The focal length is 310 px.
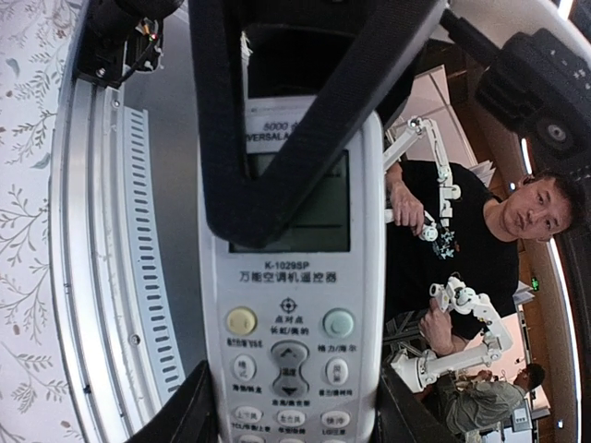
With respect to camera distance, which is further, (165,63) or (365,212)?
(165,63)

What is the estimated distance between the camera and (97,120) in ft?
1.004

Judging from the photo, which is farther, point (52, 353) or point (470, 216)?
point (470, 216)

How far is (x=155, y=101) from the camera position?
40.0cm

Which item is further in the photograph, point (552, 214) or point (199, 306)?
point (552, 214)

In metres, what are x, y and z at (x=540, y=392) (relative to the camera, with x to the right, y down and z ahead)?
(2.548, 1.808, 2.190)

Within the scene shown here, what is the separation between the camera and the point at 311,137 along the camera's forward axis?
0.206 feet

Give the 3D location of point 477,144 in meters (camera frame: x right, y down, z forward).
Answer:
(2.639, -1.034, 3.892)

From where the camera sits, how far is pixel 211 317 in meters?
0.078

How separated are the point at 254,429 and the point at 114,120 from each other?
1.212 feet

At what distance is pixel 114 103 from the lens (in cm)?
33.2

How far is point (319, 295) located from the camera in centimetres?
7.6

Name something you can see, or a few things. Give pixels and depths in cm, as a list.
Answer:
- remote control [291,314]: 7.6 cm

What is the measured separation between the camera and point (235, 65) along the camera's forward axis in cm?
6.7

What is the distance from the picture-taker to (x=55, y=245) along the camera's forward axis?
0.754 feet

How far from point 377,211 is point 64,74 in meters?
0.387

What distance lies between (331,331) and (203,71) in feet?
0.229
